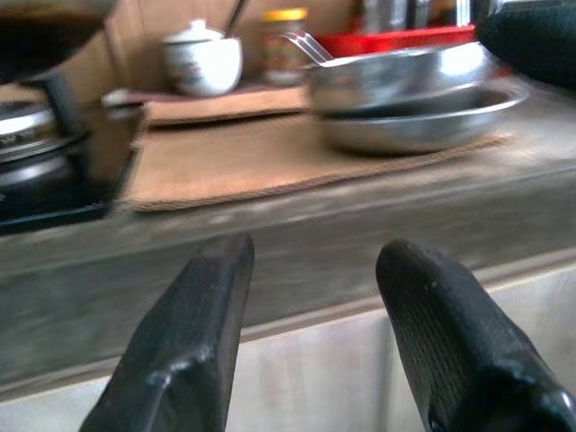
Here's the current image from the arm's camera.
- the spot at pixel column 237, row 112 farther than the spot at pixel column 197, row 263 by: 32.3 cm.
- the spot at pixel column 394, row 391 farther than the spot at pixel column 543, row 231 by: 4.1 cm.
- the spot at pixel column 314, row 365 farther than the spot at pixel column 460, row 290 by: 20.9 cm.
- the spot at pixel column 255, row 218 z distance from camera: 21.4 cm.
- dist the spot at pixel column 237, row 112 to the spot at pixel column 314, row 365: 27.0 cm.
